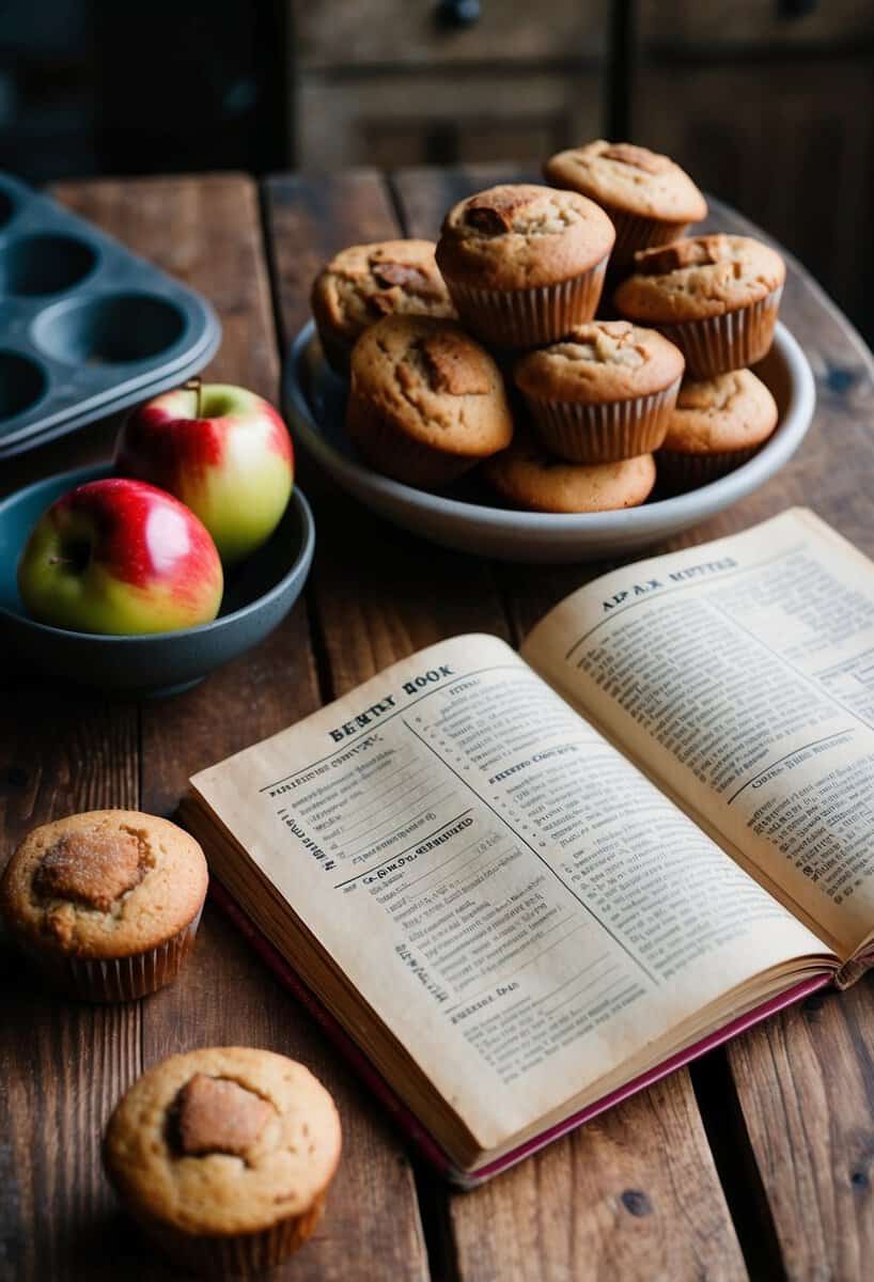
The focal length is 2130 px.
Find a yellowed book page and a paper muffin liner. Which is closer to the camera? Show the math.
Yellowed book page: at (495, 877), depth ~ 77.8 cm
Paper muffin liner: at (236, 1245), depth ~ 66.4 cm
Compare the depths: 66.4 < 77.8
Answer: paper muffin liner
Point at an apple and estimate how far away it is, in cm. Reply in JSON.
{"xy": [121, 562], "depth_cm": 82.9}
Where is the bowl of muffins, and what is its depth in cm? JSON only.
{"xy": [555, 366], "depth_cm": 90.7}
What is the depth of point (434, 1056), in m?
0.721
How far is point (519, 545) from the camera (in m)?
0.912
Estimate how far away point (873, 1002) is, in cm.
76.7
